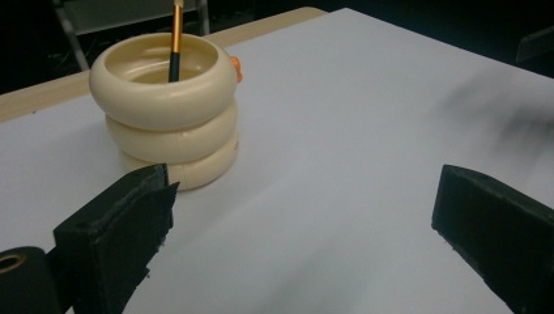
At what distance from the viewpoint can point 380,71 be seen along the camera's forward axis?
16.71 inches

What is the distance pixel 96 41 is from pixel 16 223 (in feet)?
6.474

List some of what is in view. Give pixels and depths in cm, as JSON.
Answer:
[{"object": "pencil", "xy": [175, 41], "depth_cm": 22.6}, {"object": "holder", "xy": [166, 111], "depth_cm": 18.3}]

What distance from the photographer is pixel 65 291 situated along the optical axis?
0.184ft

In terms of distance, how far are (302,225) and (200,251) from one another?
0.082m

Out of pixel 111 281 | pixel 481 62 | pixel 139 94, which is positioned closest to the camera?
pixel 111 281

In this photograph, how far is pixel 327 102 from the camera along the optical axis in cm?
35.6

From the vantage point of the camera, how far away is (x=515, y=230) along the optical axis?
0.219 feet

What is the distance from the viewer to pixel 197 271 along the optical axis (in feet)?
0.653

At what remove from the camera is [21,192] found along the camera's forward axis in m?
0.230

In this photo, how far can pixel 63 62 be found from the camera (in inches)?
62.88

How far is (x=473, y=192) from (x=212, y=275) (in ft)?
0.566

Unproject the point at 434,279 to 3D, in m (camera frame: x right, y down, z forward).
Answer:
(0.117, 0.091, 0.209)

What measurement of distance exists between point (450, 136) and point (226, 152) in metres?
0.260

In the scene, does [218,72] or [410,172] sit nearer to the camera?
[218,72]

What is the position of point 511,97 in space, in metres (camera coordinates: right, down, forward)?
(0.335, -0.085, 0.402)

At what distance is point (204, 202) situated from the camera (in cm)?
23.9

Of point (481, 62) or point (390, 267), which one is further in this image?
point (481, 62)
